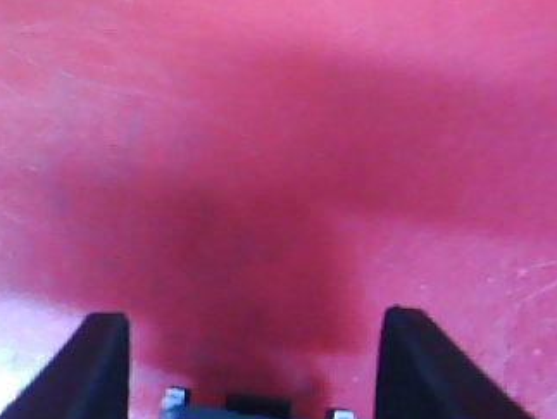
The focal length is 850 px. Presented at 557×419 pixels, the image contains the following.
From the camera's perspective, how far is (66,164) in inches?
5.53

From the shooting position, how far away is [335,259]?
14.4 cm

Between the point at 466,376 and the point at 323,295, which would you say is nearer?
the point at 466,376

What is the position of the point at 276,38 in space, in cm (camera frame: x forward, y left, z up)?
(13.9, 0.0, 2.8)

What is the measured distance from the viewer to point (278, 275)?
144mm

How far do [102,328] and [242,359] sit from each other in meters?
0.041

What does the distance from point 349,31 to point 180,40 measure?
0.091 feet

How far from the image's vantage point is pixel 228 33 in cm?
13.9

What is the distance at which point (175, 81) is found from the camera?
5.48 inches

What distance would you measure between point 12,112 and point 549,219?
0.297 ft

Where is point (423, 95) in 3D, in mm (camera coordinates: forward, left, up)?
(141, -24, 19)

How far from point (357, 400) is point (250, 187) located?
0.133 ft

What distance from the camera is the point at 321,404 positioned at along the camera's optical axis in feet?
0.480

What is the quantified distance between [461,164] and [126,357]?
0.064m

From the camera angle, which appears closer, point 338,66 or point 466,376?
point 466,376

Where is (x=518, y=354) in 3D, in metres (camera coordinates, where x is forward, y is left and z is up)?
(0.146, -0.040, -0.024)

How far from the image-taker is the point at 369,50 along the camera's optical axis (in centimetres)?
14.0

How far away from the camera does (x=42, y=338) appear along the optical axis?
0.144 meters

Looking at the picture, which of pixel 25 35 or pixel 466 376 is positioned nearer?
pixel 466 376

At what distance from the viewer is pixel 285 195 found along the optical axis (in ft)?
0.466
